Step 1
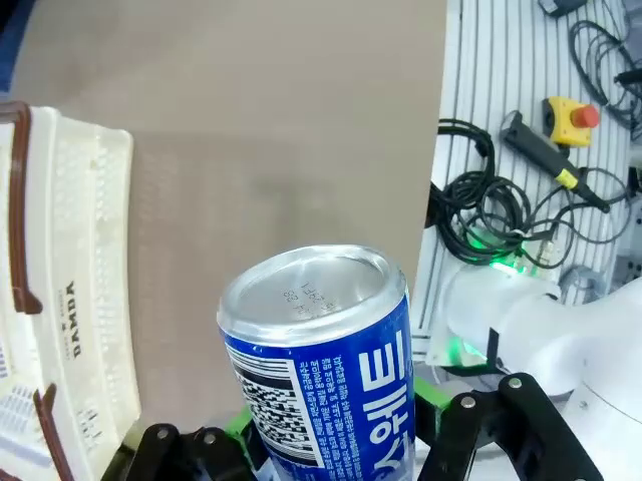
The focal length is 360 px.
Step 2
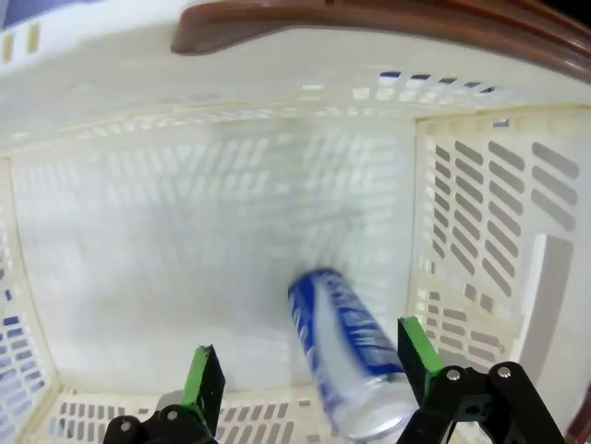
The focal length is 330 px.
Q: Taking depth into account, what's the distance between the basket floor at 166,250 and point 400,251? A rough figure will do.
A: ~190 mm
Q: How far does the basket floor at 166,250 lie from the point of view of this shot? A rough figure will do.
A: ~244 mm
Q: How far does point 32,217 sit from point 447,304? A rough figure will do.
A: ~337 mm
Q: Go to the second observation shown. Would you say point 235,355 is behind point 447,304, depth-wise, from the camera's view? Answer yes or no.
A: yes
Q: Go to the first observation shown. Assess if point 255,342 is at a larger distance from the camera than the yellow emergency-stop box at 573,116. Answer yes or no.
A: no
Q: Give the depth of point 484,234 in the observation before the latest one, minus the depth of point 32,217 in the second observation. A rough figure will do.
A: 299 mm
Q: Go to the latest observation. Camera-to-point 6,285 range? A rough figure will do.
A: ~208 mm
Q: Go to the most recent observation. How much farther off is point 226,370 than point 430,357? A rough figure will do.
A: ~170 mm
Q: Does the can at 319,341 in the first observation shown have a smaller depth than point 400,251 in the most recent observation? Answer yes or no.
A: yes
